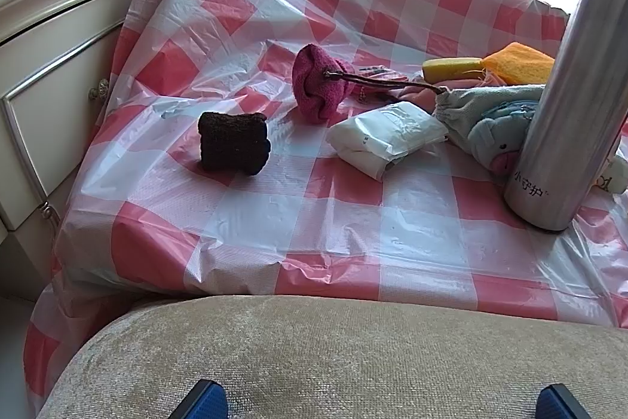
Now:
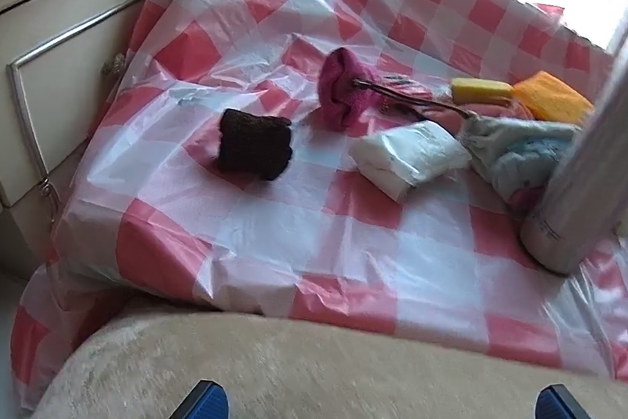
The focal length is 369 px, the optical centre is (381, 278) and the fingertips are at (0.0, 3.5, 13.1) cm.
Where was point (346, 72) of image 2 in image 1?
[317, 66]
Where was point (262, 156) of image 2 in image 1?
[242, 152]
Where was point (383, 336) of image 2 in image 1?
[367, 301]
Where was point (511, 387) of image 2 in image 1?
[504, 342]
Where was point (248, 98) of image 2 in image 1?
[228, 105]
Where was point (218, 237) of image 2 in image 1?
[205, 229]
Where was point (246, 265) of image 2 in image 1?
[233, 251]
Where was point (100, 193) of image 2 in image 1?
[94, 202]
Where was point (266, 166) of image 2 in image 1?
[246, 161]
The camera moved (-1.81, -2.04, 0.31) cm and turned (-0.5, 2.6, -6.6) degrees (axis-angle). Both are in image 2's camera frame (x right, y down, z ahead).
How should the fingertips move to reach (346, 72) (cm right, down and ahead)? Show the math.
In image 1: (317, 66)
Lens distortion: too large to triangulate
Depth ~ 26.9 cm
Right of the camera ~ -2.9 cm
Down from the camera ~ -16.9 cm
From the fingertips = (right, down, depth) - fingertips = (-2.9, -16.9, 26.9) - (0.0, 3.5, 13.1) = (-2.9, -20.4, 13.8) cm
Between the fingers? no
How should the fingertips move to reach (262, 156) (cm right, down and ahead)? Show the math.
In image 1: (242, 152)
Lens distortion: too large to triangulate
Depth ~ 22.3 cm
Right of the camera ~ -7.8 cm
Down from the camera ~ -8.0 cm
From the fingertips = (right, down, depth) - fingertips = (-7.8, -8.0, 22.3) - (0.0, 3.5, 13.1) = (-7.8, -11.5, 9.2) cm
Between the fingers? no
